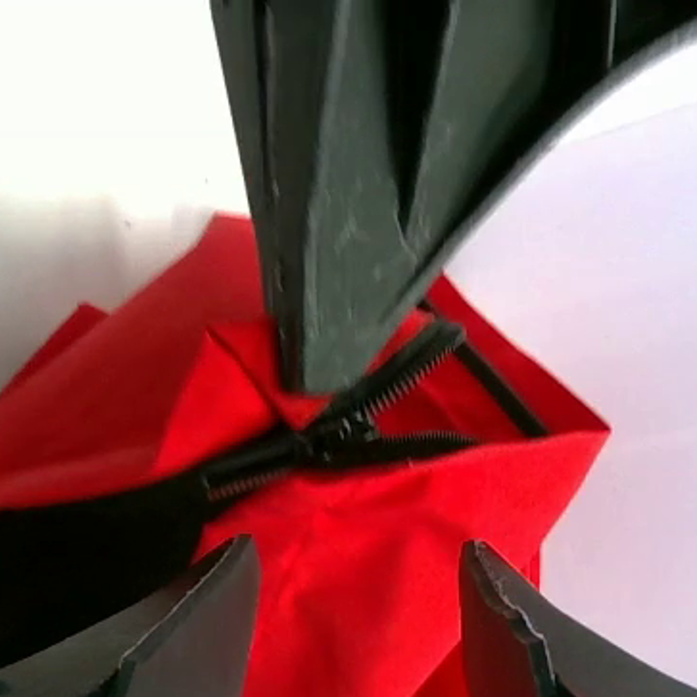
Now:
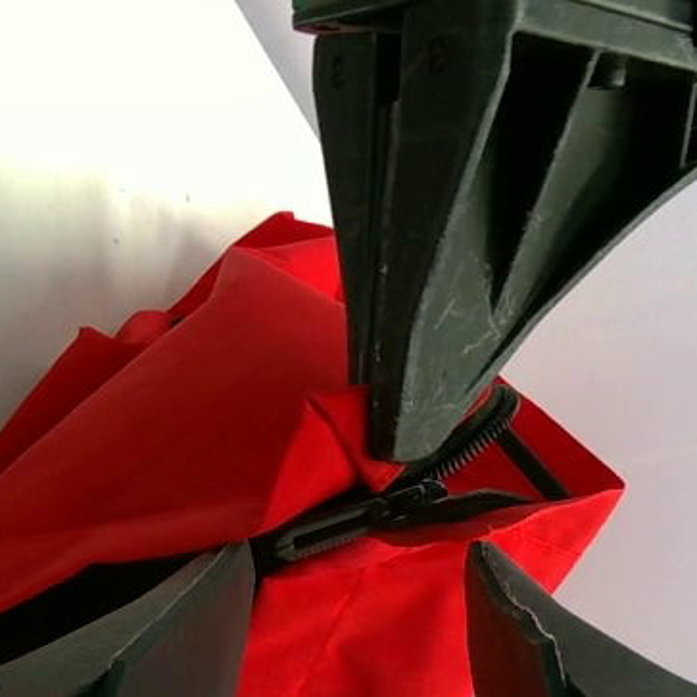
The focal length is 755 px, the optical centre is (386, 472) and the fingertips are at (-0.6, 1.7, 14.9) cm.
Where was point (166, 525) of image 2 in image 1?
[77, 465]
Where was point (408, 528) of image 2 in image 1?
[338, 468]
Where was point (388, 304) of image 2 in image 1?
[282, 226]
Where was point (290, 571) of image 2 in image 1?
[225, 516]
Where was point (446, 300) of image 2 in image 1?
[344, 219]
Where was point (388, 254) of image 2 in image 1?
[277, 173]
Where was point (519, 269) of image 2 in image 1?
[429, 185]
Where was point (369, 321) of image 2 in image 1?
[270, 248]
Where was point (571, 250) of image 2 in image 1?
[492, 166]
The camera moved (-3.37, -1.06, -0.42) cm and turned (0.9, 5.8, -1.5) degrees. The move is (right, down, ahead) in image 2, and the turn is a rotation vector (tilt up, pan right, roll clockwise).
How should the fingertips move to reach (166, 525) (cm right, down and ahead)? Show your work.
Match in image 1: (77, 465)
Lens distortion: small
With the camera's turn undone = (77, 465) rotated by (-0.9, -5.8, 1.5) degrees = (-16, 467)
Parallax in x = -16 - 166 = -182 px
Pixels from centre = -16 - 386 = -402 px
Depth = (focal length · move right - pixels from centre · move ahead) / parallax = (755 · (-3.37) - (-402) · (-0.42)) / (-182) = (-2544.35 - 168.84) / (-182) = -2713.19 / (-182) = 14.9 cm
Right of the camera = (x - centre x) · depth / focal length = (166 - 386) · 14.9 / 755 = -4.3 cm
Down from the camera = (y - centre y) · depth / focal length = (525 - 472) · 14.9 / 755 = 1.0 cm
Offset = (right, down, depth) - fingertips = (-4.3, 1.0, 14.9) - (-0.6, 1.7, 14.9) = (-3.7, -0.7, 0.0) cm
Is that point where the fingertips would close? maybe
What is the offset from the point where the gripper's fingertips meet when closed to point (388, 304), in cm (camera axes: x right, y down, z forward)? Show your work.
Match in image 1: (282, 226)
Lens distortion: small
With the camera's turn undone = (282, 226) rotated by (-0.9, -5.8, 1.5) degrees = (210, 231)
Parallax in x = 210 - 388 = -178 px
Pixels from centre = 210 - 386 = -176 px
Depth = (focal length · move right - pixels from centre · move ahead) / parallax = (755 · (-3.37) - (-176) · (-0.42)) / (-178) = (-2544.35 - 73.92) / (-178) = -2618.27 / (-178) = 14.7 cm
Right of the camera = (x - centre x) · depth / focal length = (388 - 386) · 14.7 / 755 = 0.0 cm
Down from the camera = (y - centre y) · depth / focal length = (304 - 472) · 14.7 / 755 = -3.3 cm
Offset = (right, down, depth) - fingertips = (0.0, -3.3, 14.7) - (-0.6, 1.7, 14.9) = (0.6, -5.0, -0.2) cm
Is that point where the fingertips would close? no
